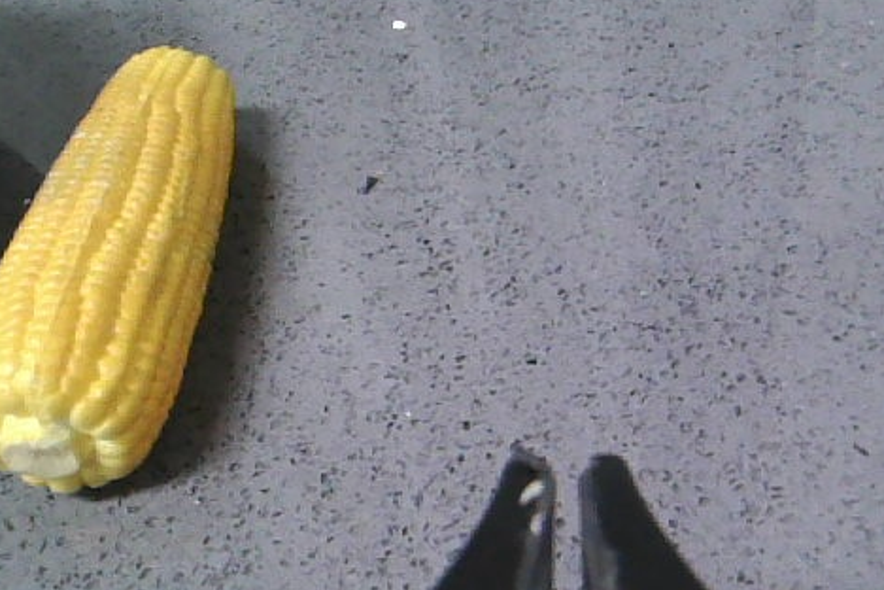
The corn located at 72,350 sits 21.3 cm from the camera.
Seen from the wrist camera, the corn located at 72,350 is offset from the fingertips by 11.2 cm to the left.
